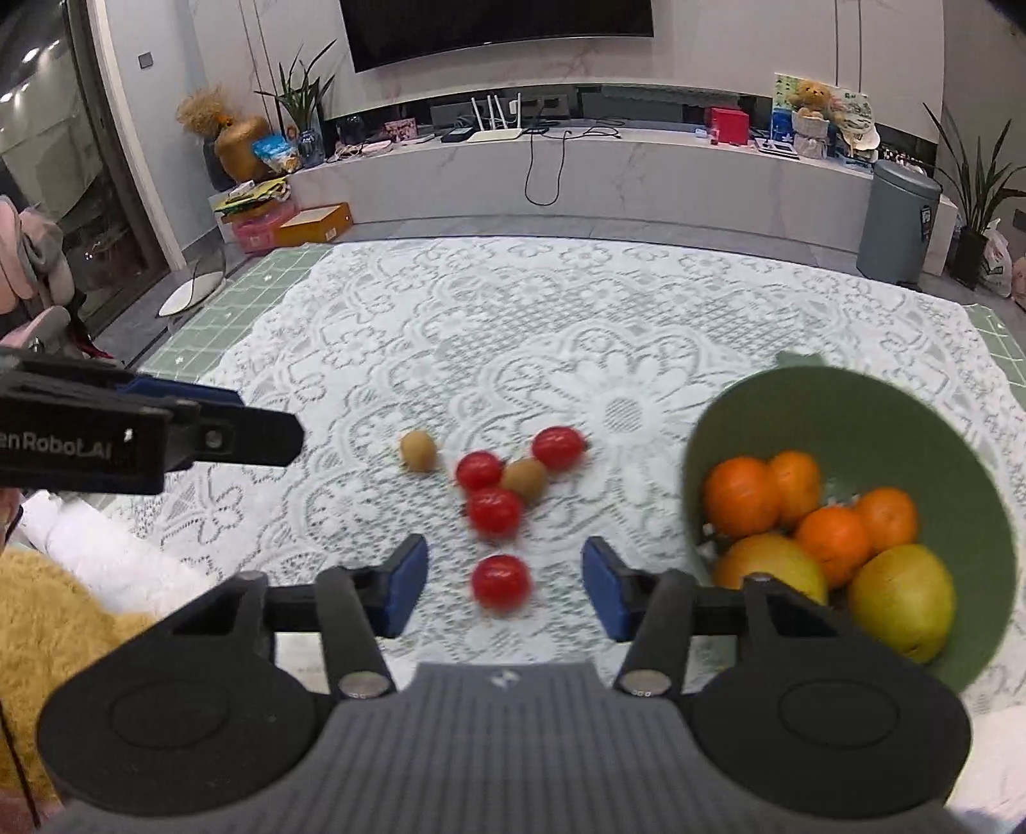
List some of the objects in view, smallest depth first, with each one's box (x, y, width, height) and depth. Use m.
1. orange fruit: [712, 532, 116, 72]; 0.186 m
2. orange fruit: [795, 506, 76, 84]; 0.202 m
3. orange fruit: [854, 487, 64, 68]; 0.204 m
4. orange fruit: [703, 456, 78, 82]; 0.219 m
5. orange fruit: [768, 450, 53, 78]; 0.234 m
6. red tomato: [471, 554, 61, 59]; 0.239 m
7. red tomato: [466, 487, 56, 51]; 0.269 m
8. small brown fruit: [500, 458, 48, 46]; 0.287 m
9. red tomato: [455, 451, 49, 42]; 0.295 m
10. red tomato: [532, 427, 55, 45]; 0.297 m
11. small brown fruit: [399, 430, 38, 43]; 0.316 m
12. red box: [709, 108, 41, 38]; 1.290 m
13. green potted plant: [255, 40, 81, 127]; 1.658 m
14. brown vase: [215, 116, 57, 67]; 1.771 m
15. red box: [232, 200, 66, 55]; 1.893 m

